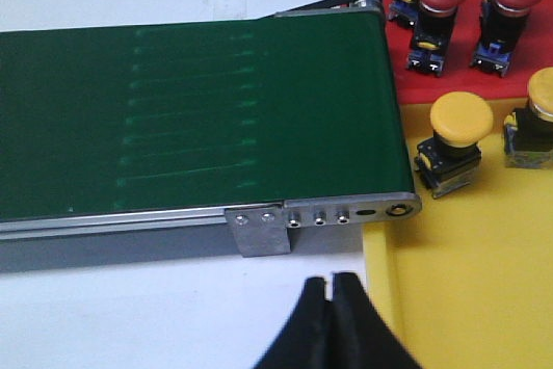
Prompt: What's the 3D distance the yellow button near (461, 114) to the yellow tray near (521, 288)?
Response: 0.121m.

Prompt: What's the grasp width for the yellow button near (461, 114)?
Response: 0.037m.

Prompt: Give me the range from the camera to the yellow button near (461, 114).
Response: 0.310m.

